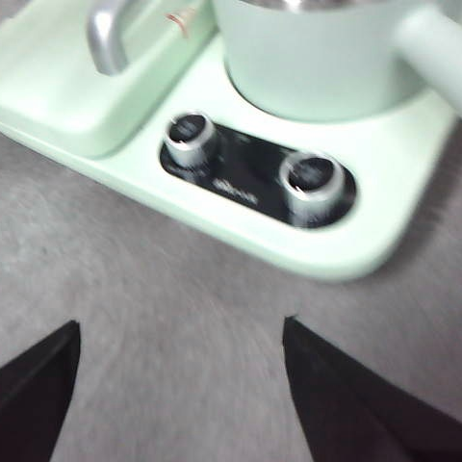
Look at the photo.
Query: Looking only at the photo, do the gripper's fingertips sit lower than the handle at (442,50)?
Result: yes
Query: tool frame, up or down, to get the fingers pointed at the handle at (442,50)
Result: up
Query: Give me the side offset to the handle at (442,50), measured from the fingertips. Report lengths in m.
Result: right: 0.13
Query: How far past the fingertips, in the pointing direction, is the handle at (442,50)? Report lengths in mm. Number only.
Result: 121
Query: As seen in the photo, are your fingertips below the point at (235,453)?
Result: no
